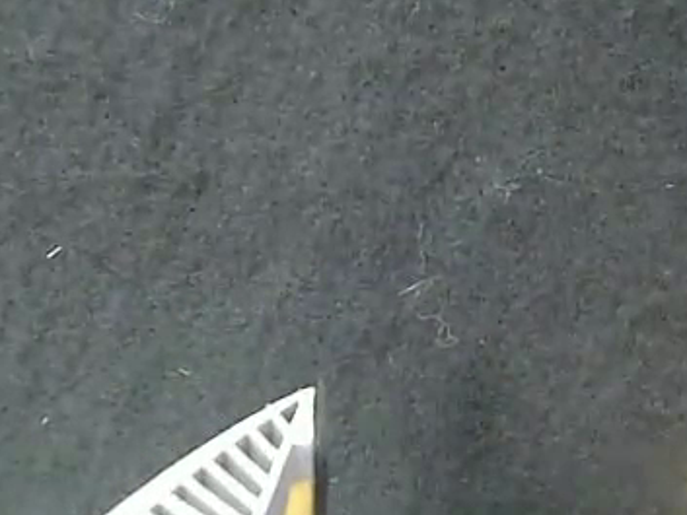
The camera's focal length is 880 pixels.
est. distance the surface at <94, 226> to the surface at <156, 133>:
2.2 centimetres.
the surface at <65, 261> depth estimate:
17.5 centimetres.
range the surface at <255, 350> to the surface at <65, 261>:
4.2 centimetres.
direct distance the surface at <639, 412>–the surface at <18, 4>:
15.0 centimetres.
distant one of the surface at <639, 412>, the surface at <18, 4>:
The surface at <18, 4>.
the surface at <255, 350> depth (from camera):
16.7 centimetres.
